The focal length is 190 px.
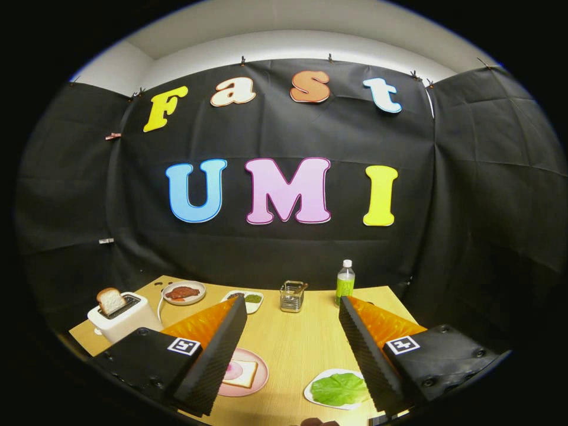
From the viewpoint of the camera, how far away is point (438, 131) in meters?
0.693

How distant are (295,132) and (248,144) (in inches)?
8.29

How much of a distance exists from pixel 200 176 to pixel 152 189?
1.045 feet

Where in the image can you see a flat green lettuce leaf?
(339, 389)

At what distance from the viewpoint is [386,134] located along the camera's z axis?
2.444ft

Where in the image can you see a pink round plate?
(260, 378)

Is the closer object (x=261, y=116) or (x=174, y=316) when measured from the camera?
(x=174, y=316)

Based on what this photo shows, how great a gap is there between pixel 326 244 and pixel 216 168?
0.618m

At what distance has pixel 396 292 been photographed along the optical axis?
2.731ft

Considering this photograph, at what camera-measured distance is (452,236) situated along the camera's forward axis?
660mm

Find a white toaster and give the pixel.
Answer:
(120, 322)

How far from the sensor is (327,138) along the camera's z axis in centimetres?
76.8

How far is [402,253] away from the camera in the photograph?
0.808 meters

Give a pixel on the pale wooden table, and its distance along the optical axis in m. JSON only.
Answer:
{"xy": [297, 344], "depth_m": 0.422}

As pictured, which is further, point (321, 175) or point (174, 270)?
point (174, 270)

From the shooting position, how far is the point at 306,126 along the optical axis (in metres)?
0.768

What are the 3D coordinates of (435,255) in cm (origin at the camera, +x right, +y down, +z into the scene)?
(76.5, 24.3, 74.0)

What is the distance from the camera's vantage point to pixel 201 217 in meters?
0.839

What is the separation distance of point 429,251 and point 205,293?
3.639 ft

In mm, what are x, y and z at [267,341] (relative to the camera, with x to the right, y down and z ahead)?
(-57, 418, 439)

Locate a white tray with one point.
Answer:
(307,389)
